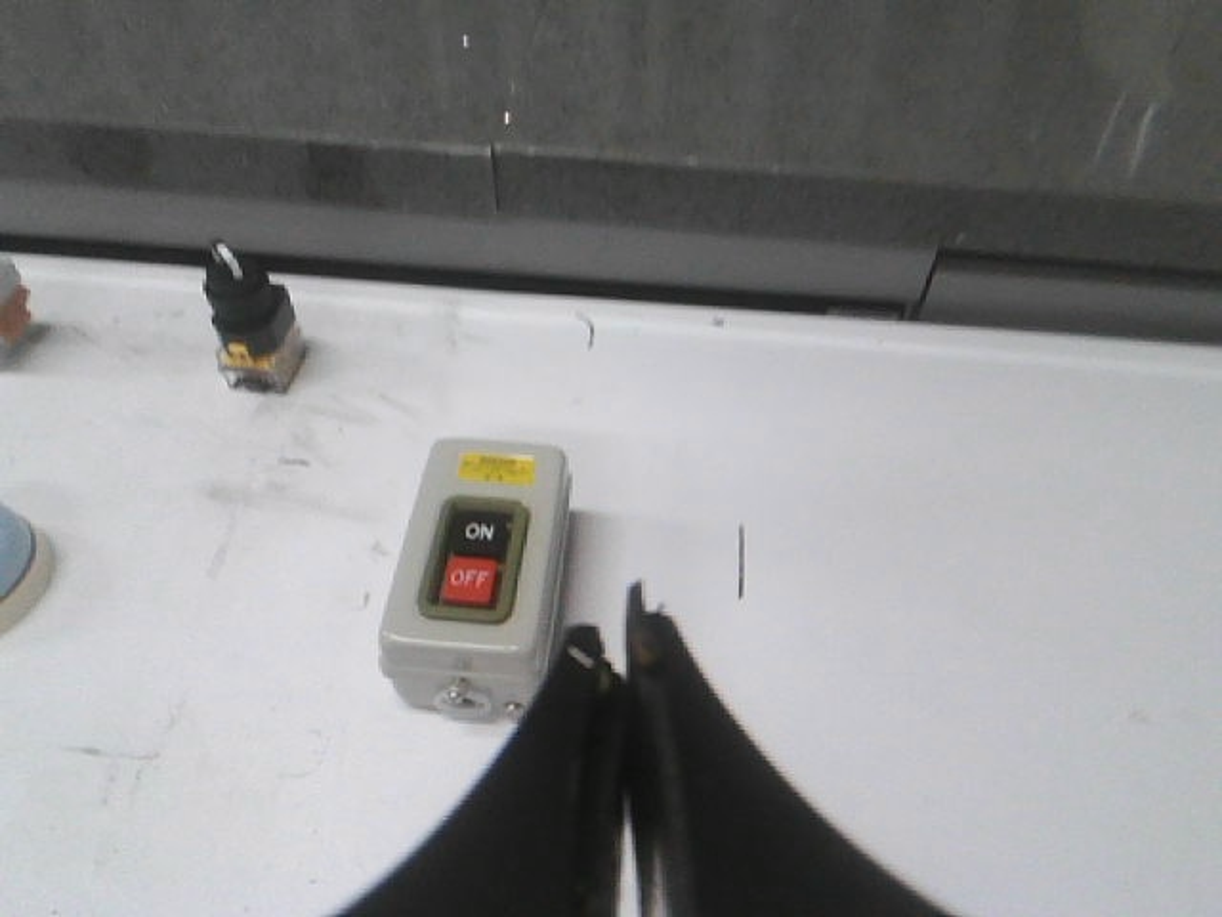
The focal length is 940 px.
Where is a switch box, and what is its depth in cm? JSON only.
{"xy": [474, 575], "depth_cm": 33.2}
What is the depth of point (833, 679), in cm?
36.7
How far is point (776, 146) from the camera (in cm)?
44.9
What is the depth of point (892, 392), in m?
0.47
